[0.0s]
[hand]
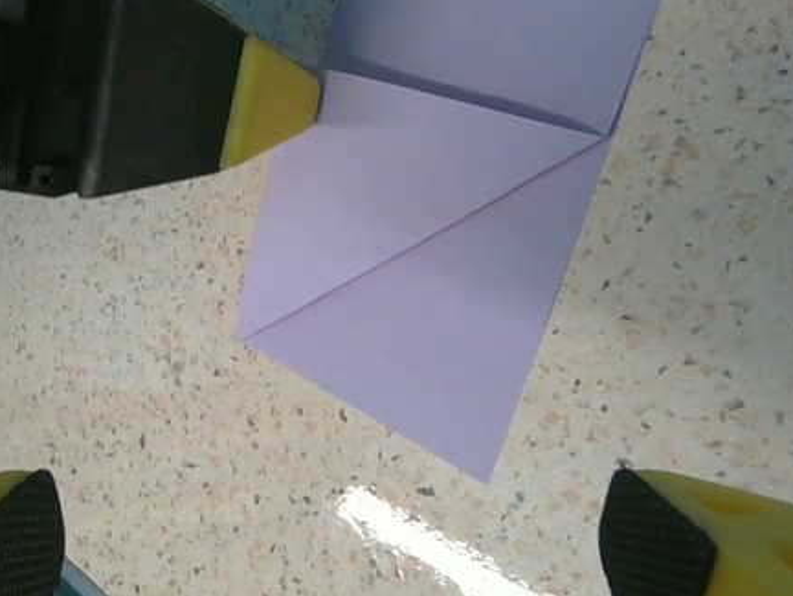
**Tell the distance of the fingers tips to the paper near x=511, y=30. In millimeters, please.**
148

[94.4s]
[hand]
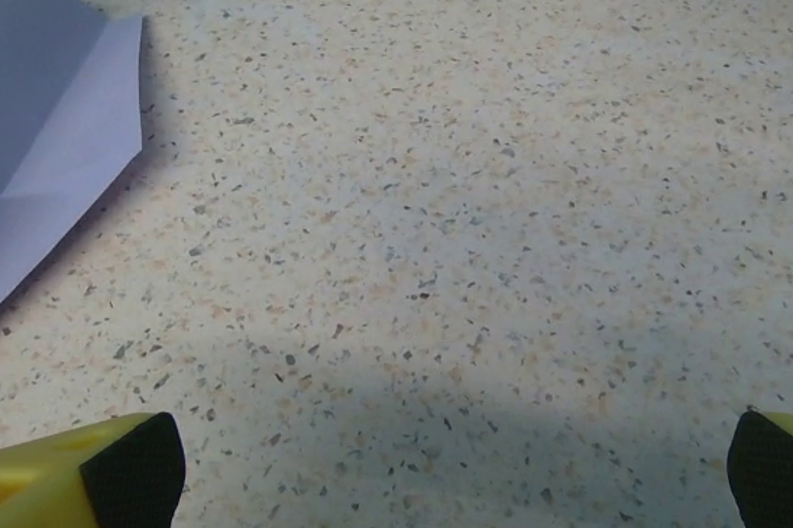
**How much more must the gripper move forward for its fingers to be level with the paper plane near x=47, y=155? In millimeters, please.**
124

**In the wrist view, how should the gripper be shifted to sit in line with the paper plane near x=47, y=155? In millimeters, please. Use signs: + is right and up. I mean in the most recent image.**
-145, +8

